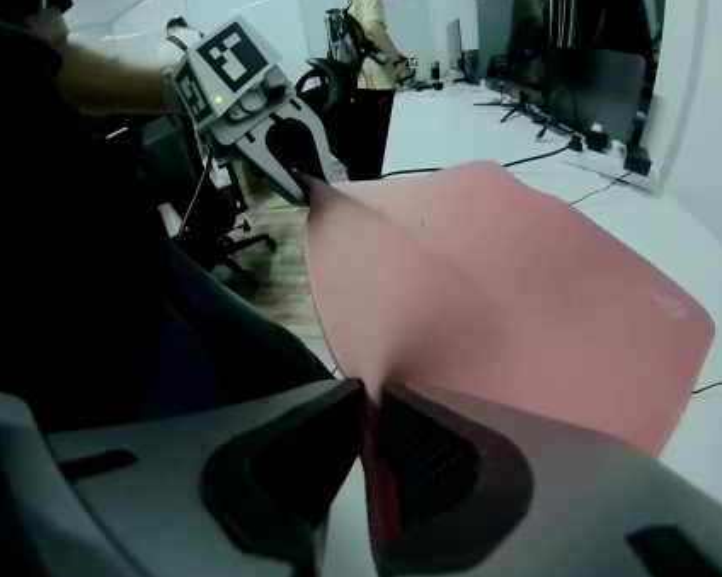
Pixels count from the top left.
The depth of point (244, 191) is 93 in.
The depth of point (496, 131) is 23 in.
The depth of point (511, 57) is 22 in.
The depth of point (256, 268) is 61 in.
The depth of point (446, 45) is 60 in.
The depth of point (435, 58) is 68 in.
